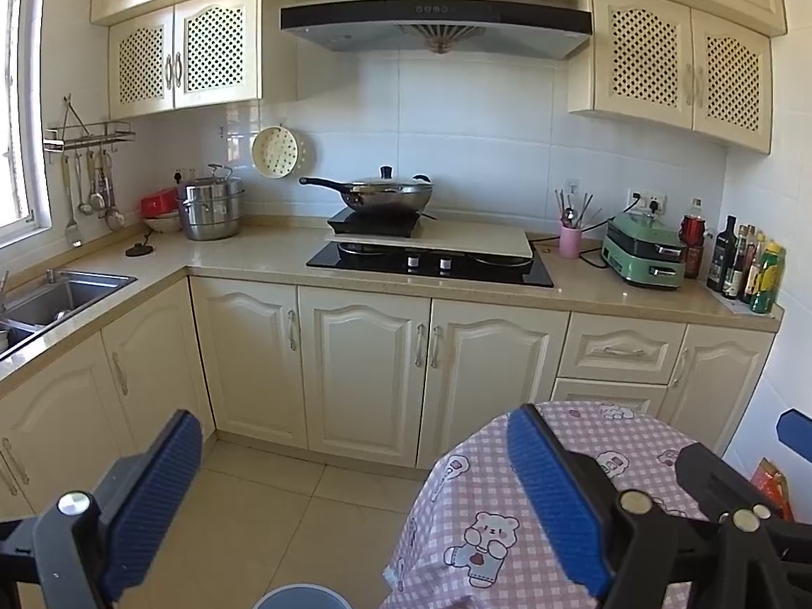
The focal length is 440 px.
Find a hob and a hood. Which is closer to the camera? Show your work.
Hob: pixel (431, 266), depth ≈ 130.2 cm
Hood: pixel (438, 18), depth ≈ 98.9 cm
Comparison: 98.9 < 130.2
Closer to the camera: hood
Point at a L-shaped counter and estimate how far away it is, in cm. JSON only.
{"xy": [250, 259], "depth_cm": 145.3}
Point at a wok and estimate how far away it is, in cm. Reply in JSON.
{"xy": [385, 191], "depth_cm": 135.4}
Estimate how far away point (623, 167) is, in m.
1.407
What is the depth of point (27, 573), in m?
0.061
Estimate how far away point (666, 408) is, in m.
1.128
